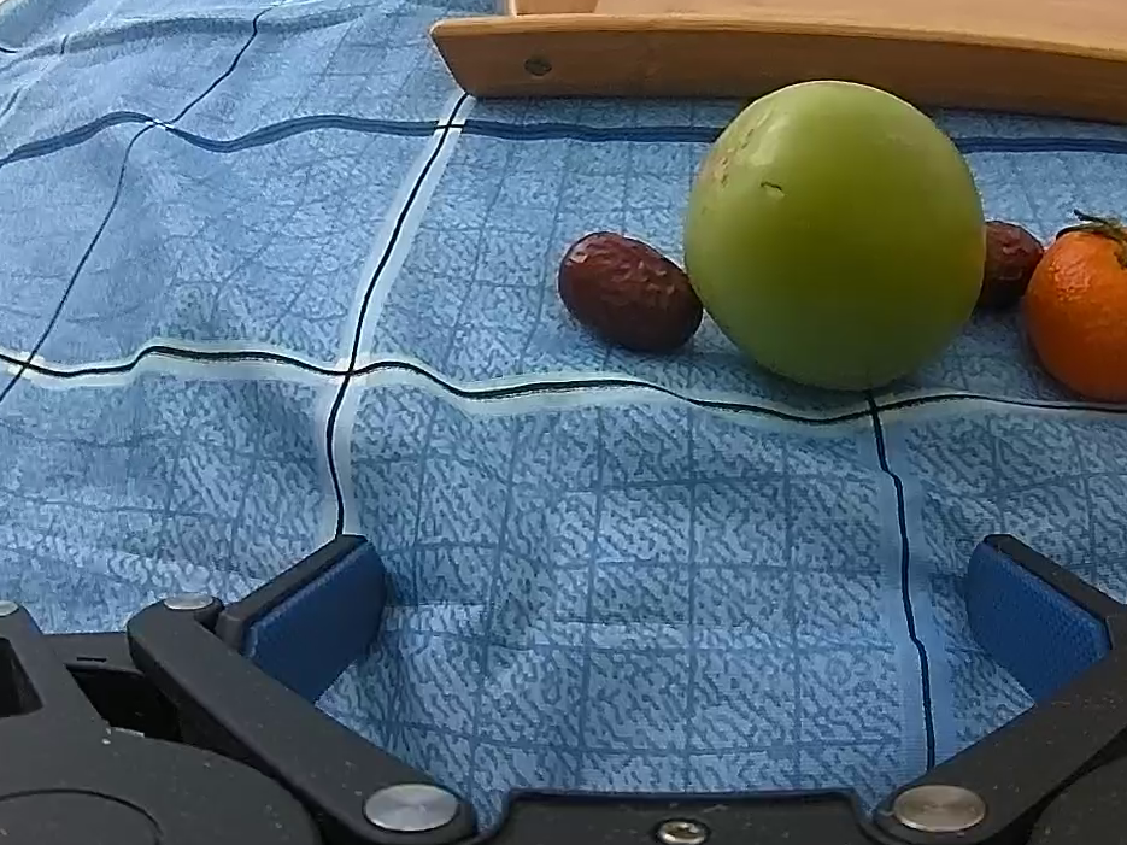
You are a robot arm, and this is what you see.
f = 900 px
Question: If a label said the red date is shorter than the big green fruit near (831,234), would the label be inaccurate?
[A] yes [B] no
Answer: [B] no

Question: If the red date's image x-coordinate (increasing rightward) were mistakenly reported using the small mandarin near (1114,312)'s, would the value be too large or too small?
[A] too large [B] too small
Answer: [A] too large

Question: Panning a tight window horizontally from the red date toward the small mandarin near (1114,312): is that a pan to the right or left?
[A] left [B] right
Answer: [B] right

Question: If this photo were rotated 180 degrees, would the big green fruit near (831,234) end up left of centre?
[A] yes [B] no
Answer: [A] yes

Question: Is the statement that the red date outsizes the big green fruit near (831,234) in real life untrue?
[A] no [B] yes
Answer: [B] yes

